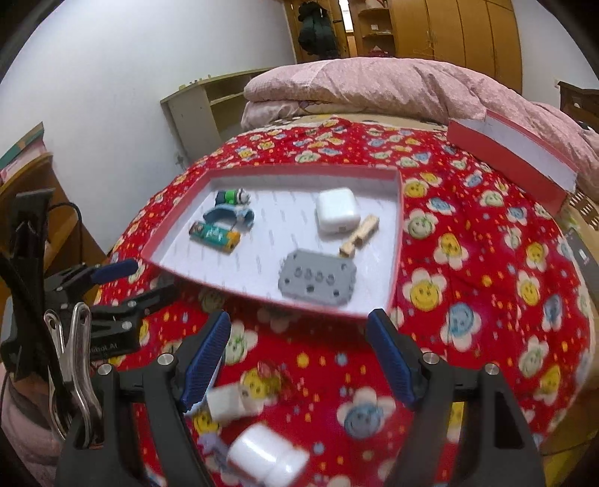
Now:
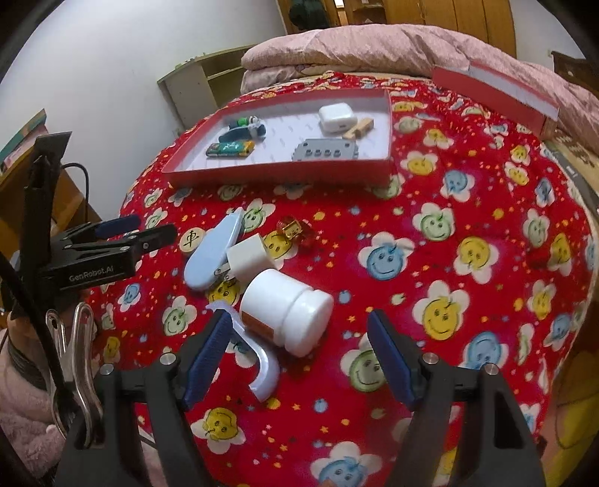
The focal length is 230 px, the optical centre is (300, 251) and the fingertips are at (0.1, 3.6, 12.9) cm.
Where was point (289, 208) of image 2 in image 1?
[272, 344]
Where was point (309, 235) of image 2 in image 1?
[289, 391]
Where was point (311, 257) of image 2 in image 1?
[290, 408]
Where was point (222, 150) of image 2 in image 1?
[205, 235]
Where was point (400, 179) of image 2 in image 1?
[399, 316]
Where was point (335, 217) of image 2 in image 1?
[319, 365]
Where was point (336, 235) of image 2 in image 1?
[318, 387]
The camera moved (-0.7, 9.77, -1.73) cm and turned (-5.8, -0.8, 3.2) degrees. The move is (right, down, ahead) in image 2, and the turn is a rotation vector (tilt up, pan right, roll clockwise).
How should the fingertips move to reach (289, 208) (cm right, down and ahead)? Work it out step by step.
Same point in image 1: (272, 344)
Lens distortion: small
Corrected for the turn = (272, 344) rotated by (5.8, 0.8, -3.2) degrees = (281, 319)
Shift in y = 319 − 208 = 111 px
Pixels from centre = 319 − 251 = 68 px
Depth = (focal length × move down − pixels from centre × move ahead) / shift = (230 × 9.77 − 68 × (-1.73)) / 111 = (2247.1 − (-117.64)) / 111 = 2364.74 / 111 = 21.3 cm
Right of the camera = (x − centre x) × depth / focal length = (289 − 300) × 21.3 / 230 = -1.0 cm
Down from the camera = (y − centre y) × depth / focal length = (208 − 251) × 21.3 / 230 = -4.0 cm
From the fingertips = (right, down, depth) − fingertips = (-1.0, -4.0, 21.3) − (0.1, 3.6, 12.9) = (-1.1, -7.6, 8.4) cm
If I closed now, would that point be between the fingertips? no
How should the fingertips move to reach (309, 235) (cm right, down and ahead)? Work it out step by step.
Same point in image 1: (289, 391)
Lens distortion: too large to triangulate
Depth ≈ 17.1 cm
Right of the camera = (x − centre x) × depth / focal length = (309 − 300) × 17.1 / 230 = 0.7 cm
Down from the camera = (y − centre y) × depth / focal length = (235 − 251) × 17.1 / 230 = -1.2 cm
From the fingertips = (right, down, depth) − fingertips = (0.7, -1.2, 17.1) − (0.1, 3.6, 12.9) = (0.6, -4.8, 4.2) cm
If I closed now, would that point be between the fingertips? no
